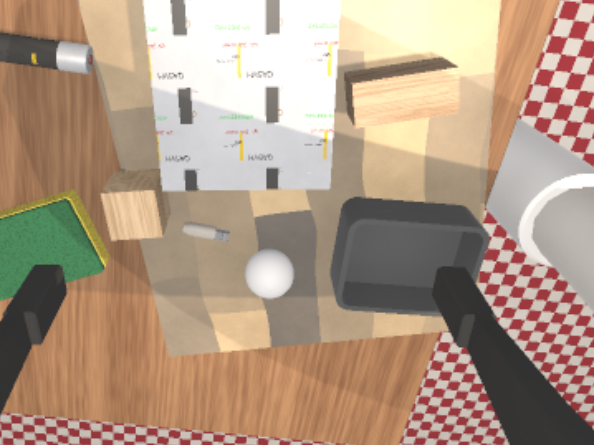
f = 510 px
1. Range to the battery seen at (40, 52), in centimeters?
34.3 cm
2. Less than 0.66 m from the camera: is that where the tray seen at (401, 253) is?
yes
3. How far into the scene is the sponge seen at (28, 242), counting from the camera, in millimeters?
414 mm
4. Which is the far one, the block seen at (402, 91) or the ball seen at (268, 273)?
the ball
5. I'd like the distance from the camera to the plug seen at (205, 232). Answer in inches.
17.2 in
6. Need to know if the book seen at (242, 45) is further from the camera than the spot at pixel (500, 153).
no
